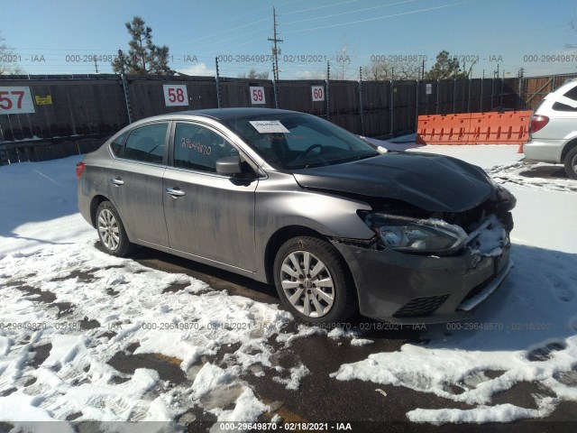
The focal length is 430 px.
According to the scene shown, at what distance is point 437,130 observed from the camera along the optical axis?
1544 cm

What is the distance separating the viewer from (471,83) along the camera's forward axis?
2666 cm

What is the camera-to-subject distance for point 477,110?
2828 cm

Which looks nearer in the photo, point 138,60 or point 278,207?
point 278,207

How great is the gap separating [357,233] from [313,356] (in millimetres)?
896

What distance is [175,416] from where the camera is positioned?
243 centimetres

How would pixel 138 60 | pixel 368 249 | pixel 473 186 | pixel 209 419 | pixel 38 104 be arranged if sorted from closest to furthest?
pixel 209 419, pixel 368 249, pixel 473 186, pixel 38 104, pixel 138 60

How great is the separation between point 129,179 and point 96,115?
22.5 feet

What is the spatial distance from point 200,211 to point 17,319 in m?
1.80

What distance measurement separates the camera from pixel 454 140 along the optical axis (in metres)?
14.9

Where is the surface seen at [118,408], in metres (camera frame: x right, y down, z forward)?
(-0.99, 1.12, 2.51)

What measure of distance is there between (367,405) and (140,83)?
34.8 feet

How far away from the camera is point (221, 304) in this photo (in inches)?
147

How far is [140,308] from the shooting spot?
3775 millimetres

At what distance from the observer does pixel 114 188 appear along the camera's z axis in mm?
4801

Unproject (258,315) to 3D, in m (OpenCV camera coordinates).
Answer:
(-0.25, 0.81, 3.53)

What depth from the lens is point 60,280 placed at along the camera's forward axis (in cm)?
456

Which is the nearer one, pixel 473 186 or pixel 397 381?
pixel 397 381

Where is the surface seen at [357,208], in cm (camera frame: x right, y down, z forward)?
(47, -5, 294)

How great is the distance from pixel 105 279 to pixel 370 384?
3046 millimetres

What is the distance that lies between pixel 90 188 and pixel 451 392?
14.7 ft

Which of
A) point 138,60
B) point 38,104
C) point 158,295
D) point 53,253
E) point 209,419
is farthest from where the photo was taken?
point 138,60
